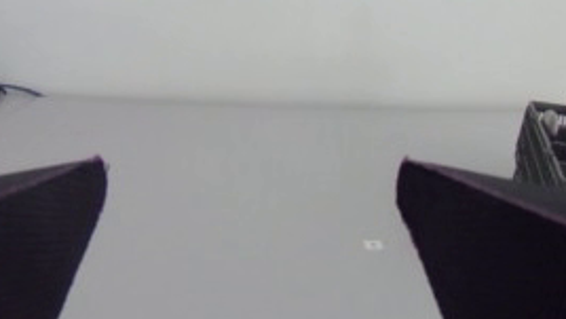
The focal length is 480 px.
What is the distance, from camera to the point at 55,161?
569mm

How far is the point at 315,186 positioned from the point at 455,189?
48.7 cm

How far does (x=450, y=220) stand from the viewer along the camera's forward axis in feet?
0.294

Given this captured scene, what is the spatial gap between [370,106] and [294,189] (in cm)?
32.2

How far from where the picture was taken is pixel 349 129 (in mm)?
730

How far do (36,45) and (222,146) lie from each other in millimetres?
386

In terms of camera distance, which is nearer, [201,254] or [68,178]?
[68,178]

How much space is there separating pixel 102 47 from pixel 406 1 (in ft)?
1.691

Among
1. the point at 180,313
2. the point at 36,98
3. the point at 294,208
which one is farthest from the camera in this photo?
the point at 36,98

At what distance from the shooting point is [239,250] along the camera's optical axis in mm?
458

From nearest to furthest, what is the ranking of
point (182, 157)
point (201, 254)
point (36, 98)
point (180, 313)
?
point (180, 313) → point (201, 254) → point (182, 157) → point (36, 98)

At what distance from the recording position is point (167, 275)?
1.359 ft

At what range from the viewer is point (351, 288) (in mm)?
417

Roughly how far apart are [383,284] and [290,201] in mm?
161

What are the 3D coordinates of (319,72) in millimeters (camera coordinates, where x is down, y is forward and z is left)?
(-144, 791, -62)

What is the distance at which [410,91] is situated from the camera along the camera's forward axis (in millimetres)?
822

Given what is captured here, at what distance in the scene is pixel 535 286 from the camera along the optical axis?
6.4 centimetres

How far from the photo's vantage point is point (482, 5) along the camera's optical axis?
0.760 meters

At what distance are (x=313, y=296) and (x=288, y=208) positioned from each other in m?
0.142

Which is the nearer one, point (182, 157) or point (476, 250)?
point (476, 250)

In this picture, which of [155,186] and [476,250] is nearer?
[476,250]

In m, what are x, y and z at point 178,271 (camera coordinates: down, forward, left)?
(0.104, 0.422, 0.092)

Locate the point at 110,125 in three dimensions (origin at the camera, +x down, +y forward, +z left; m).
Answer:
(-0.045, 0.683, 0.256)
